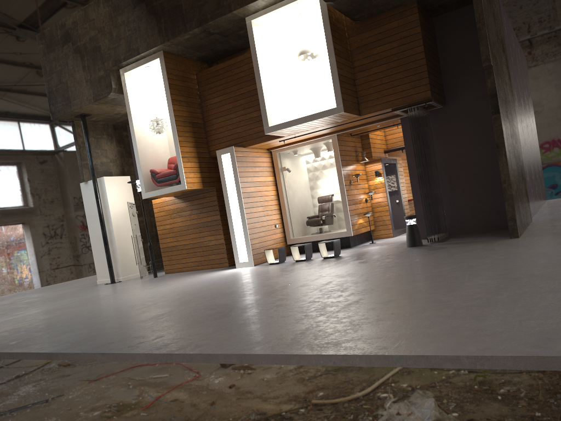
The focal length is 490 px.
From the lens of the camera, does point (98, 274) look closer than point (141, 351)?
No

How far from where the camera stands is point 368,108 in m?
10.8

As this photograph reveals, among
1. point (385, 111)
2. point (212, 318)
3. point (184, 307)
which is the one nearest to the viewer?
point (212, 318)

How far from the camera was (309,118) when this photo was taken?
1056cm

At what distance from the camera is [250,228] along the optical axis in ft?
40.9

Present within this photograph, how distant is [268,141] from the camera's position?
40.3 ft

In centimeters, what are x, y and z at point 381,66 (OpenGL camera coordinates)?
(219, 367, -1057)

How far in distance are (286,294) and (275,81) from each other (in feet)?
21.2

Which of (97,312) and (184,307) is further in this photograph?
(97,312)

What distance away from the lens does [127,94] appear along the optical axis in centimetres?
1299

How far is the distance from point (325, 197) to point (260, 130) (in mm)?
3159

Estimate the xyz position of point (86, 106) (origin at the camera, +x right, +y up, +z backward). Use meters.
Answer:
(-5.40, 3.59, -13.54)

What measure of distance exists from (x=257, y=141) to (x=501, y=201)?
5995 mm

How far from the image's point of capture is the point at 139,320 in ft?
22.8

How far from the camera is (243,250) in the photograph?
40.8ft

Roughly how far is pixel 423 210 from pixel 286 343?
23.8 ft

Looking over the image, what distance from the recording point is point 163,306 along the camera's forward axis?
25.9 feet

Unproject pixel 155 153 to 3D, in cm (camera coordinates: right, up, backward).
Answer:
(-349, 227, -1359)

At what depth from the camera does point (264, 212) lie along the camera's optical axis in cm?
1309

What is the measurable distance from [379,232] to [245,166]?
14.6 ft

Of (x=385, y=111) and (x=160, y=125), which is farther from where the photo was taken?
(x=160, y=125)

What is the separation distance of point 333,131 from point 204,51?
4.02 m

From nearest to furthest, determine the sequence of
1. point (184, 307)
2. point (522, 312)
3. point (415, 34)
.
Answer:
point (522, 312) → point (184, 307) → point (415, 34)
